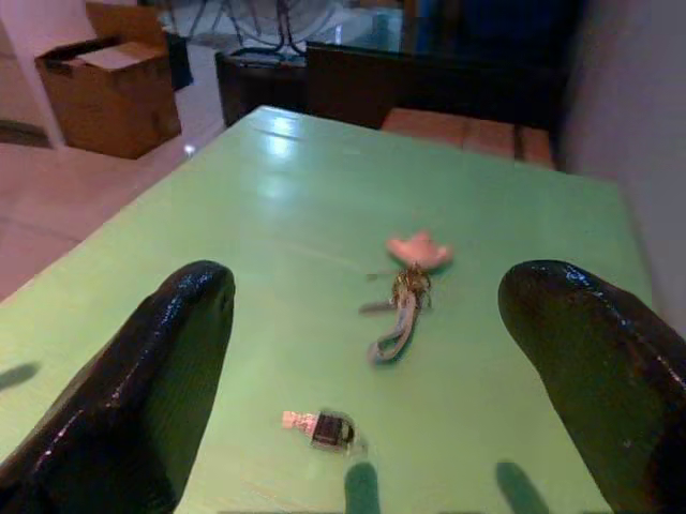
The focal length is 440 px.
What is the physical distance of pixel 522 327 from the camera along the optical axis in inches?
3.73

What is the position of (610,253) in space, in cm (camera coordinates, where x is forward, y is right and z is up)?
(37.1, 22.9, 0.1)

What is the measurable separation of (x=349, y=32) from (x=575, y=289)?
40.61 inches

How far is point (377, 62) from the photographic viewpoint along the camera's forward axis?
0.88m

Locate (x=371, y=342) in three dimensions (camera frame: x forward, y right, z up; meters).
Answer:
(0.284, 0.018, -0.058)

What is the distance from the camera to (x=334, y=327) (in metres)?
0.29

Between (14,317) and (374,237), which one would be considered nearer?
(14,317)

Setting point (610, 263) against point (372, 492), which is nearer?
point (372, 492)

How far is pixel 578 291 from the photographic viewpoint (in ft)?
0.26

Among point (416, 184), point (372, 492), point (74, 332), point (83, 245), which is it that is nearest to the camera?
point (372, 492)

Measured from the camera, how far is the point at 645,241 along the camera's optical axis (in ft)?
1.23

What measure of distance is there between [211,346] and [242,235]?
288mm

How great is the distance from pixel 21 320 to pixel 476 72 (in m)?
0.83

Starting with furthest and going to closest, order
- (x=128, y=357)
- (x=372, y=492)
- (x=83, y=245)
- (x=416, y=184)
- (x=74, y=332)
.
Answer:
(x=416, y=184) > (x=83, y=245) > (x=74, y=332) > (x=372, y=492) > (x=128, y=357)

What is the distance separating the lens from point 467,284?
0.33 metres

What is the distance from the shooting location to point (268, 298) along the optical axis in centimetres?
31.0

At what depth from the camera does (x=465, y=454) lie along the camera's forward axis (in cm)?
23.0

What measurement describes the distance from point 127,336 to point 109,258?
305 mm

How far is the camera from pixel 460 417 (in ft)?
0.81

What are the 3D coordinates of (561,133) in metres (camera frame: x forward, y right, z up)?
(0.799, 0.402, 0.225)

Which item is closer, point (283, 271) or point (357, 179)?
point (283, 271)

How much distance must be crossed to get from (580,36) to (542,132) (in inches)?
7.78

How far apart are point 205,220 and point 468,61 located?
692mm
